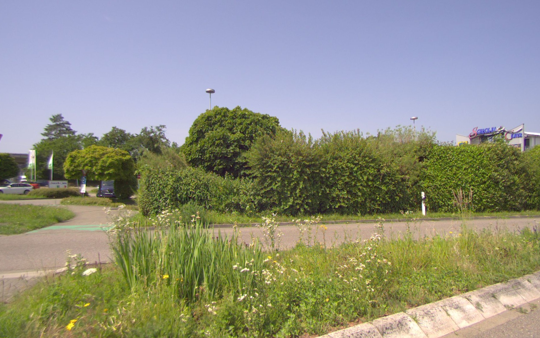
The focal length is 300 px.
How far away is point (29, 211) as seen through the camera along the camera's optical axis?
11.9 meters

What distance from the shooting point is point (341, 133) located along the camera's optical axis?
13.8 metres

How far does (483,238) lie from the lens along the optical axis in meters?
5.96

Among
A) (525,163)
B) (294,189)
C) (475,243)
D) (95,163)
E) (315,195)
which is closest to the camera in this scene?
(475,243)

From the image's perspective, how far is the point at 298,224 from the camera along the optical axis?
35.0 feet

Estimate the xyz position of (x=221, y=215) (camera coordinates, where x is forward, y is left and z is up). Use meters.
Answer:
(10.94, 1.81, -1.63)

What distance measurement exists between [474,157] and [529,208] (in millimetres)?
4062

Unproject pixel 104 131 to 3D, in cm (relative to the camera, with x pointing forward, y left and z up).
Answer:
(7668, 4269, 923)

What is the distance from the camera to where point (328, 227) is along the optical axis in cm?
979

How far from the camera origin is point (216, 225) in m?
10.3

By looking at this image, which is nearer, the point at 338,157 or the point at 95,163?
the point at 338,157

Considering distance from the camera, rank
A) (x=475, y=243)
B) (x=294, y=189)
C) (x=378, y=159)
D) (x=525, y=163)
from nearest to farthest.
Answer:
(x=475, y=243) < (x=294, y=189) < (x=378, y=159) < (x=525, y=163)

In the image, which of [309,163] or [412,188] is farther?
[412,188]

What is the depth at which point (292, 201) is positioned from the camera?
11.9 meters

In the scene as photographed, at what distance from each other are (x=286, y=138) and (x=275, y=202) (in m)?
2.60

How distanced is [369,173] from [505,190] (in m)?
8.98

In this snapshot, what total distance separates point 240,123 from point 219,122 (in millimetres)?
1076

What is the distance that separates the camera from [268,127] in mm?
15299

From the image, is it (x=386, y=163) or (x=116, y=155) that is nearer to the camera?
(x=386, y=163)

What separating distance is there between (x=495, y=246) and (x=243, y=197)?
7875 millimetres

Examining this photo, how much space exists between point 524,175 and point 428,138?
6.02 m

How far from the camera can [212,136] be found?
13993mm

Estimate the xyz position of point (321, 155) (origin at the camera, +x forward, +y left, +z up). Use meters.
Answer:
(12.38, -2.10, 0.54)
